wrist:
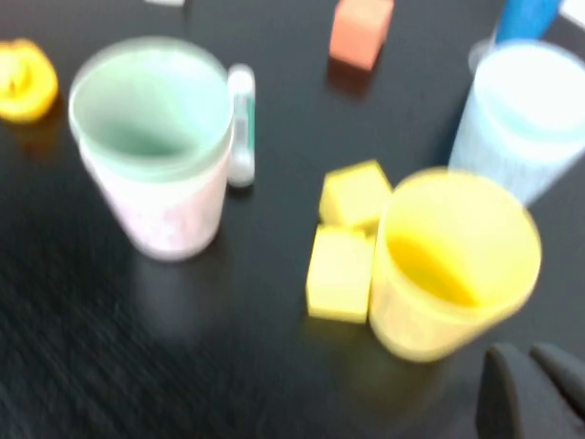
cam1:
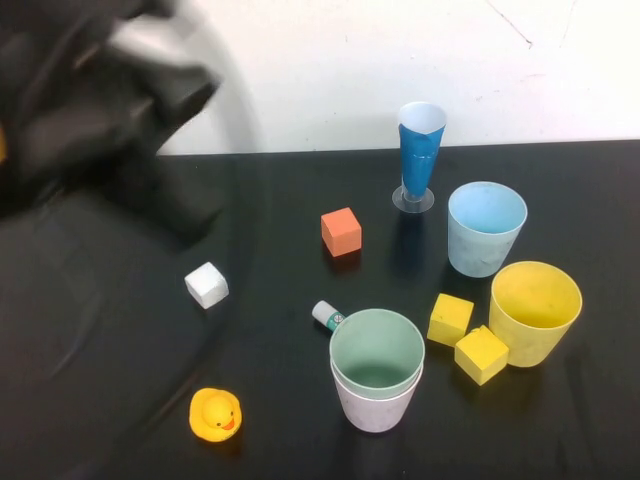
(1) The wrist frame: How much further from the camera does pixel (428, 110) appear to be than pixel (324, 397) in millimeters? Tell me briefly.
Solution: Roughly 122 millimeters farther from the camera.
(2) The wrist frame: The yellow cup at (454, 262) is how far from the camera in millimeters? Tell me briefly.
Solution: Roughly 355 millimeters.
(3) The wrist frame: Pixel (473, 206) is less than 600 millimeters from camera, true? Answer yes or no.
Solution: yes
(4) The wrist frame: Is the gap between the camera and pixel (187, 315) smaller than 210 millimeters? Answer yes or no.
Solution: no
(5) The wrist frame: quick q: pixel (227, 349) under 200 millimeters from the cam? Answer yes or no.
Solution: no
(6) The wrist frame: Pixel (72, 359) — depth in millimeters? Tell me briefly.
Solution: That's 334 millimeters.
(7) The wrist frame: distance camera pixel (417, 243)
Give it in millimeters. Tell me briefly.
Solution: Looks like 356 millimeters.
